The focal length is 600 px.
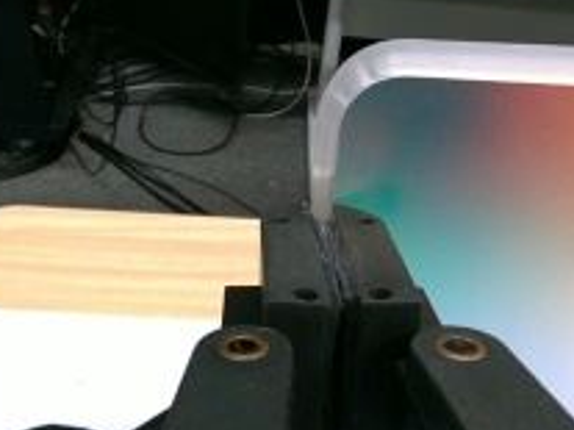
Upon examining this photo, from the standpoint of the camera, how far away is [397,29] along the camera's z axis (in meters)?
1.550

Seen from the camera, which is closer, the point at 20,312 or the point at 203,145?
the point at 20,312

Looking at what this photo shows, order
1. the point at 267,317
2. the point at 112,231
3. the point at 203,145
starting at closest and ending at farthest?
the point at 267,317 < the point at 112,231 < the point at 203,145

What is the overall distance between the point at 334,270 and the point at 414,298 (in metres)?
0.017

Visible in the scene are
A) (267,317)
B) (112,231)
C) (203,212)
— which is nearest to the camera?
(267,317)

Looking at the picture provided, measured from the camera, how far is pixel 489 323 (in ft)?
0.413

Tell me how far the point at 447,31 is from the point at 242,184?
661 millimetres

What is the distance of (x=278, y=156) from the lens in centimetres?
151.3

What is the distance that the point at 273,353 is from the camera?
0.072 metres

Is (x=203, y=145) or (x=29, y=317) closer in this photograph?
(x=29, y=317)

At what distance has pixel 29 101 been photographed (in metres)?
1.333

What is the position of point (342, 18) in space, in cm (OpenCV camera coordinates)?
(13.0, -46.2, 145.3)

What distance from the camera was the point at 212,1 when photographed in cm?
149.2

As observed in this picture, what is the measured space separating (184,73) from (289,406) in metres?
1.688

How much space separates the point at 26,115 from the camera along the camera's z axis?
134.6cm

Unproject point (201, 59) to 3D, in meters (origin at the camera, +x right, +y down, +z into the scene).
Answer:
(-0.228, -0.407, 1.610)

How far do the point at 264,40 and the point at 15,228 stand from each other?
1.507 m

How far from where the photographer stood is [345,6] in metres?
1.496

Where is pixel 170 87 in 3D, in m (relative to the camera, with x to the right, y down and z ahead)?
(-0.329, -0.356, 1.712)

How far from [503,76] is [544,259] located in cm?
3.8

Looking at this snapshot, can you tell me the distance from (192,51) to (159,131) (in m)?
0.239

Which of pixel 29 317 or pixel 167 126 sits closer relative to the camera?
pixel 29 317

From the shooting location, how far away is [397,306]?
7.9cm
